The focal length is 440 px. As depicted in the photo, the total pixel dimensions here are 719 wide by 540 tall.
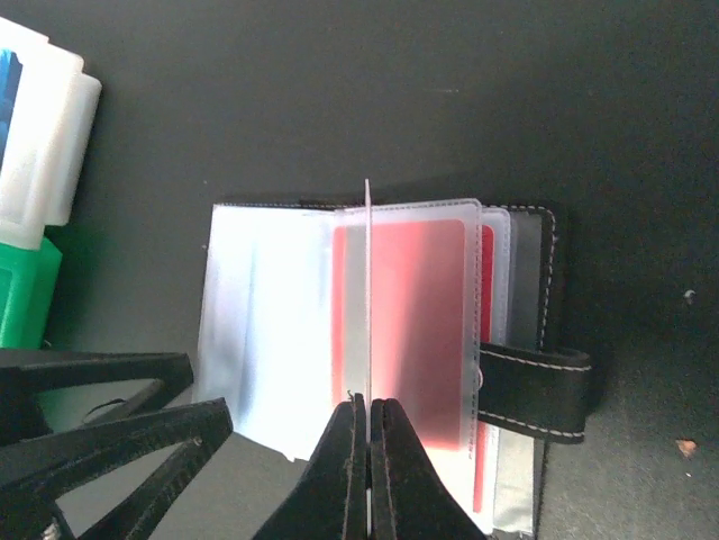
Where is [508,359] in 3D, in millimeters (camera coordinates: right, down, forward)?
(41, 23, 117)

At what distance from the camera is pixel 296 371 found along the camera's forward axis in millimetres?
174

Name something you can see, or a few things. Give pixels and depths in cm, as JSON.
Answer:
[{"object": "black strap", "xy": [539, 383], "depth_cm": 11.2}]

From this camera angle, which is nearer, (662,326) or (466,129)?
(662,326)

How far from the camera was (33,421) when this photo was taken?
16.8 centimetres

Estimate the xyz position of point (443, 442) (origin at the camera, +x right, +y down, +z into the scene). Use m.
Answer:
(0.026, 0.051, 0.130)

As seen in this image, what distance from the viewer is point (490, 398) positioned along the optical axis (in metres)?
0.12

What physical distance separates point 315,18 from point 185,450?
0.583 feet

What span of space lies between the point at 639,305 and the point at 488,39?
0.299ft

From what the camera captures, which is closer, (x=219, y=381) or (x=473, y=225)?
(x=473, y=225)

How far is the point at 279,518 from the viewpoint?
0.172 ft

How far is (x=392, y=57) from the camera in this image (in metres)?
0.16

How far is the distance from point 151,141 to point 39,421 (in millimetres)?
155

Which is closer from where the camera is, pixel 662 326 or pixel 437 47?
pixel 662 326

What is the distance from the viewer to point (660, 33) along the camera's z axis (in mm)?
112

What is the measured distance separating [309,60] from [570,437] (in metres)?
0.16

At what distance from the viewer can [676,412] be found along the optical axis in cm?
10.8

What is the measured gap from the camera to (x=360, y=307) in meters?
0.15
